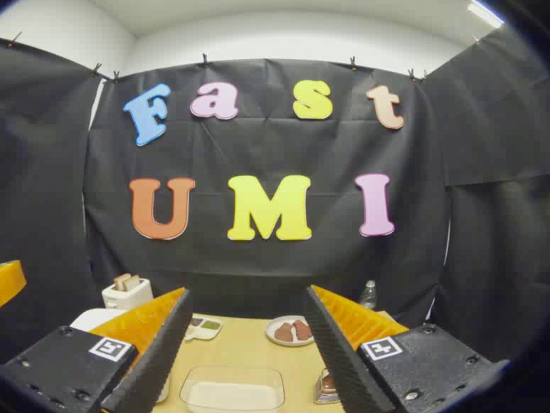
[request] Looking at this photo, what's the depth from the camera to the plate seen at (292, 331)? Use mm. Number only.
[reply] 721
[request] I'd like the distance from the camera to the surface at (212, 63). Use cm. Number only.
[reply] 100.1
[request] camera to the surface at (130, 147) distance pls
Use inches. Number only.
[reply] 36.1
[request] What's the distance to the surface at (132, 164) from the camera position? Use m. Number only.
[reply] 0.922
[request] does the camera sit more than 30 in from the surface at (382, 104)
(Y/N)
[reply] Y
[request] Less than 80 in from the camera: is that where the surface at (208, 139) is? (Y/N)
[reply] Y
